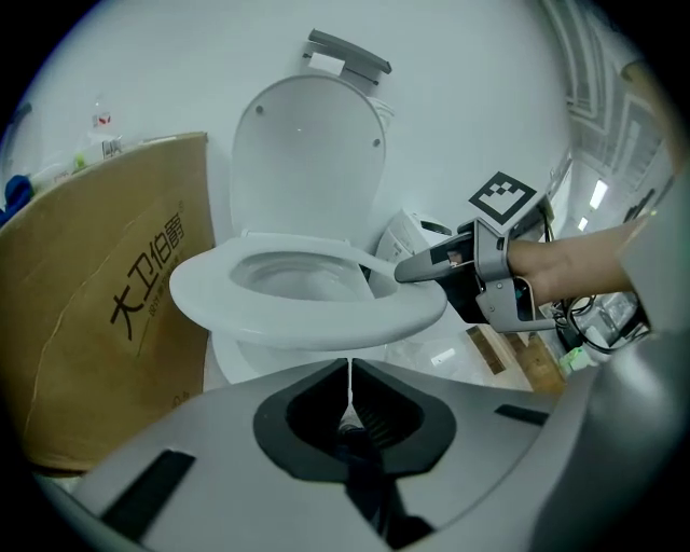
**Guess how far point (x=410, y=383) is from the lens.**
Around 7.1 centimeters.

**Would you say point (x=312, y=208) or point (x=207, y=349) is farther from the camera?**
Point (x=207, y=349).

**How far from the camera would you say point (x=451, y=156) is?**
Around 67.3 centimeters.

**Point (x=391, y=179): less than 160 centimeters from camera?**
Yes.

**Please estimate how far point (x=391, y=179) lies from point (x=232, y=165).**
Around 68.6 centimeters.

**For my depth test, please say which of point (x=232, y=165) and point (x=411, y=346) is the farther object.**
Point (x=411, y=346).

